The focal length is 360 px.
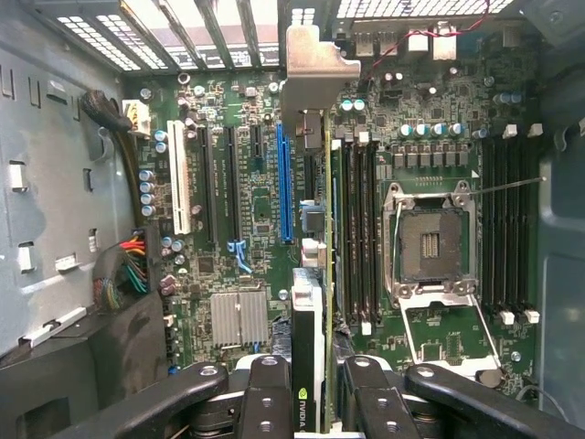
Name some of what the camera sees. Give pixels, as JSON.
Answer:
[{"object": "gpu", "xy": [309, 344]}]

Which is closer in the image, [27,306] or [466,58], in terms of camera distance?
[27,306]

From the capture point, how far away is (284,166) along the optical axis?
0.28 meters

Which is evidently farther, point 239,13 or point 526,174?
point 526,174

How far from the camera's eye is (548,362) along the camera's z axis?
0.958ft

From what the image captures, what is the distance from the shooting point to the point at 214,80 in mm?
281

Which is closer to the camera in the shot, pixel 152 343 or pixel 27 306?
pixel 27 306

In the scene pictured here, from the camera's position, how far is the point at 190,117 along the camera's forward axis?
28.2 cm

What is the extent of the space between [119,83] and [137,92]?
14 millimetres

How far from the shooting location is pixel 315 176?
0.29 metres

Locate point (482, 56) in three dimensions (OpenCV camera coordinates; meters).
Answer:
(0.151, -0.132, 0.281)

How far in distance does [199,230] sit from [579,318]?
0.960 feet

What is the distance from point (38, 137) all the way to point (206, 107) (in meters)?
0.13

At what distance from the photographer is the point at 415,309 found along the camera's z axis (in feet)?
0.98

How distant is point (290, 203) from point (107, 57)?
0.16 meters

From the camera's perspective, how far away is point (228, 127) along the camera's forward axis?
0.28m

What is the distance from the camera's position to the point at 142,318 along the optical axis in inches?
9.25

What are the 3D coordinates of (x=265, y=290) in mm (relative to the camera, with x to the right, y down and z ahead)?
(-21, 54, 295)
